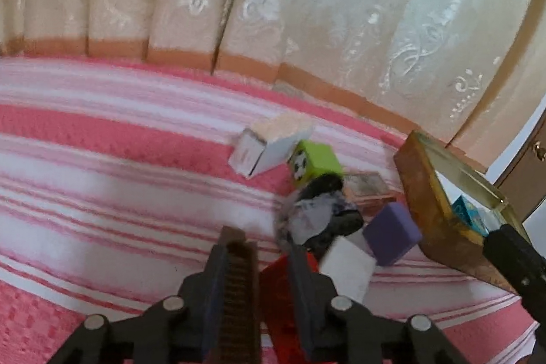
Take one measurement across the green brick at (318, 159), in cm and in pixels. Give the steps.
Physical size ≈ 4.3 cm
Opposite edges: (289, 167), (335, 155)
Size in the image = √((335 - 289)² + (167 - 155)²) = 48 px
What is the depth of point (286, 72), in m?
0.384
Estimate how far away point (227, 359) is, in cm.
10.4
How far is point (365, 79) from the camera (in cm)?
37.2
